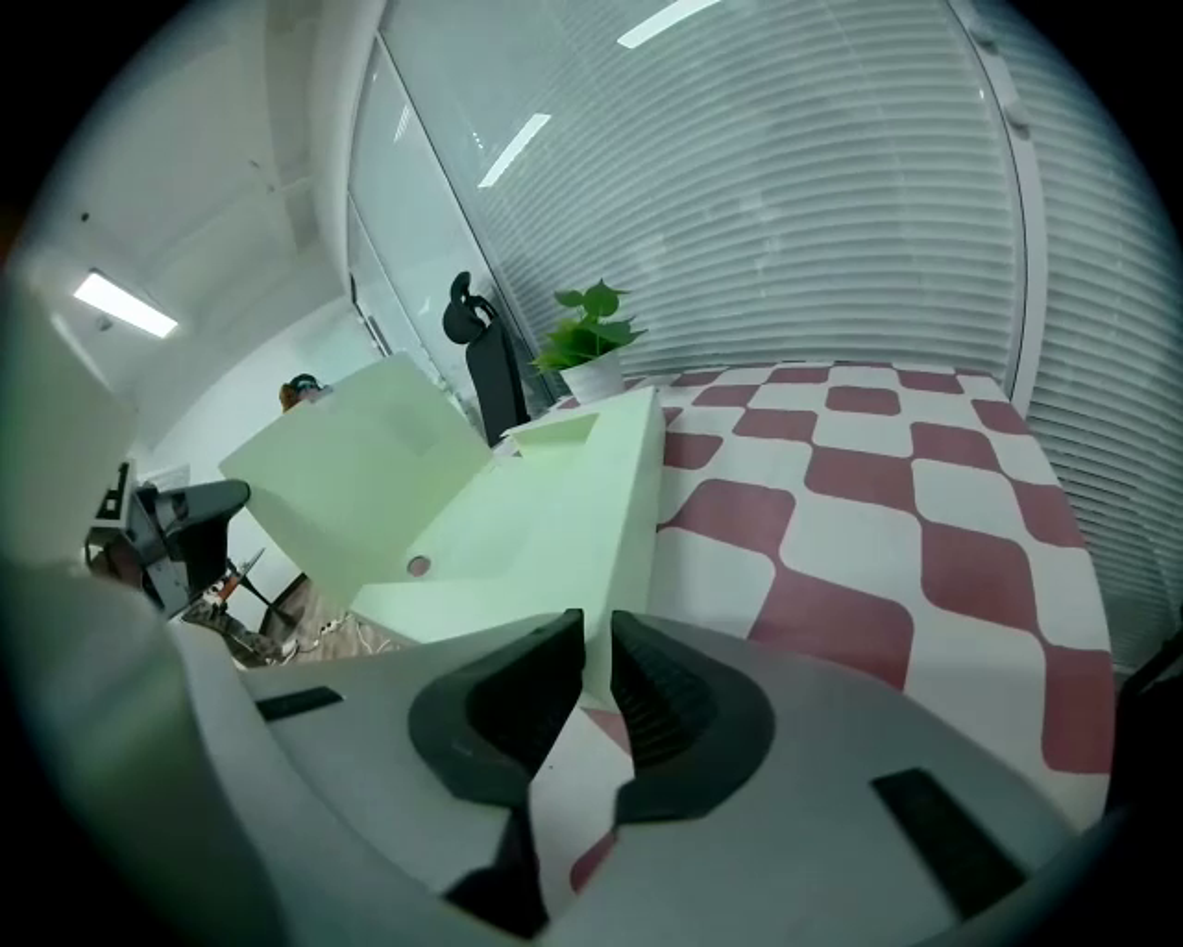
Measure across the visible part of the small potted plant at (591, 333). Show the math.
Real size ≈ 17.5 cm
Edge pixels: (571, 391), (608, 288)
Apparent size = √((608 − 571)² + (391 − 288)²) = 109 px
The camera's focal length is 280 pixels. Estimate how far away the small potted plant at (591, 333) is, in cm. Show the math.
Depth = focal length × real size ÷ apparent size = 280 × 17.5 ÷ 109 = 45.0 cm
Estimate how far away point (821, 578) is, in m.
0.133
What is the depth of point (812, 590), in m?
0.130
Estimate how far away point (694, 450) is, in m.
0.290
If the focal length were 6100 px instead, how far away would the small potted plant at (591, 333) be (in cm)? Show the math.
Depth = focal length × real size ÷ apparent size = 6100 × 17.5 ÷ 109 = 979.4 cm
